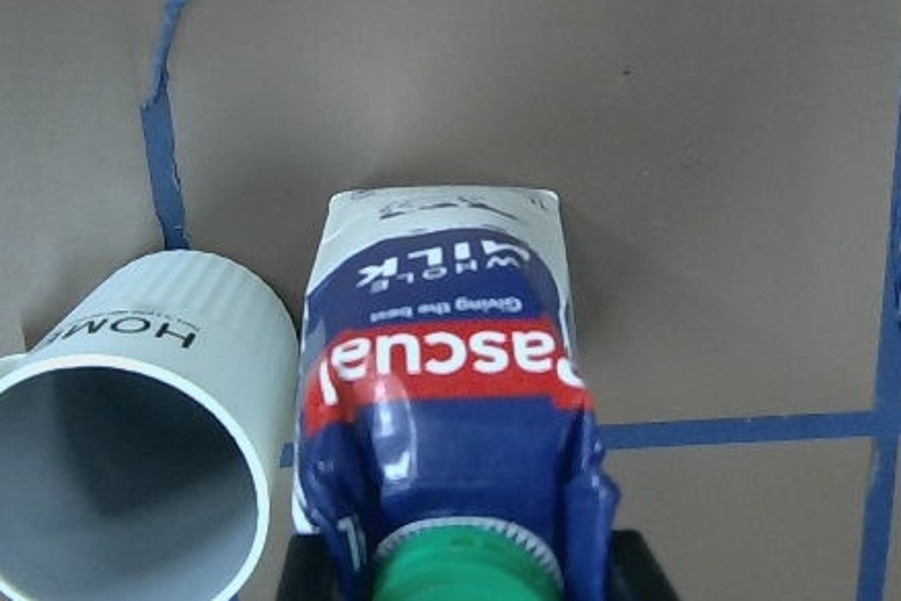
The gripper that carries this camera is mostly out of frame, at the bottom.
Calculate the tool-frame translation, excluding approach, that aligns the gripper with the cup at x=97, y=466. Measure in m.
Go 0.107 metres left and 0.031 metres down.
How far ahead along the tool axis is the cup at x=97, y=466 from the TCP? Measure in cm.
14.4 centimetres ahead.
